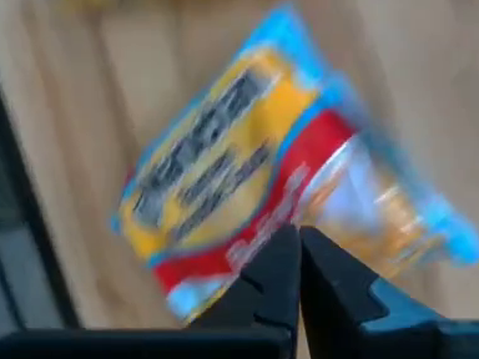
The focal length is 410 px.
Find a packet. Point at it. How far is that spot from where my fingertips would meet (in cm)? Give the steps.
Where the fingertips would meet: pixel (298, 243), depth ≈ 10.9 cm
Packet: pixel (273, 156), depth ≈ 15.6 cm
Ahead = object depth − fingertip depth = 15.6 − 10.9 = 4.7 cm
Right of the fingertips ≈ -0.5 cm
Down from the fingertips ≈ -2.5 cm
Total distance = √(ahead² + right² + down²) = √(4.7² + (-0.5)² + (-2.5)²) = 5.3 cm
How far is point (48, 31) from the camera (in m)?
0.23
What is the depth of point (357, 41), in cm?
16.8
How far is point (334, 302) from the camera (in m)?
0.07
